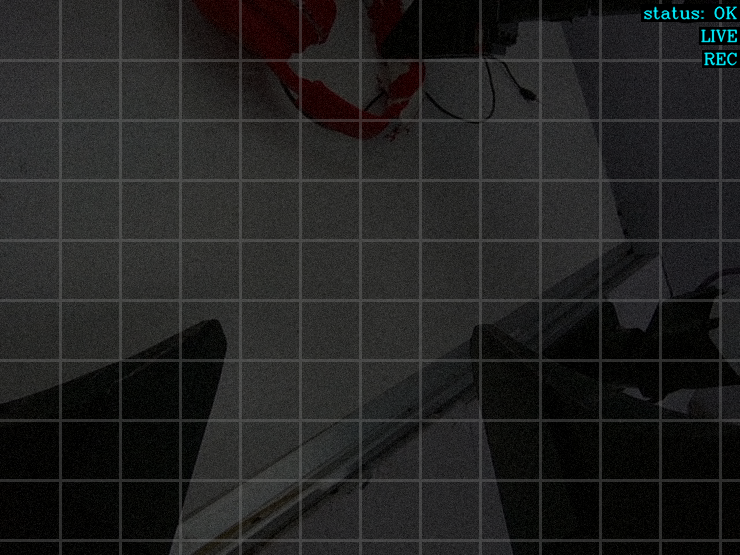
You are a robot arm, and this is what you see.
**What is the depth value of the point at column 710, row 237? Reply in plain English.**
The range from the camera to the point at column 710, row 237 is 0.628 m.

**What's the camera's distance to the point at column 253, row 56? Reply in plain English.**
In camera coordinates, the point at column 253, row 56 has a depth of 0.315 m.

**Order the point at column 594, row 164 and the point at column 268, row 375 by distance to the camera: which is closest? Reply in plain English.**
In the depth comparison of the point at column 594, row 164 and the point at column 268, row 375, the closer one is the point at column 268, row 375.

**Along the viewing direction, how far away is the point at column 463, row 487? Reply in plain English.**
The distance between the lens and the point at column 463, row 487 is 0.374 m.

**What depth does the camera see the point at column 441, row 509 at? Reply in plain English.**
Along the camera's viewing axis, the point at column 441, row 509 is 0.356 m out.

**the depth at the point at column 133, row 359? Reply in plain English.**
The point at column 133, row 359 is at a depth of 0.109 m.

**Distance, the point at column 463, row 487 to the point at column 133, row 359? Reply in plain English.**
The direct distance between the point at column 463, row 487 and the point at column 133, row 359 works out to 0.335 m.

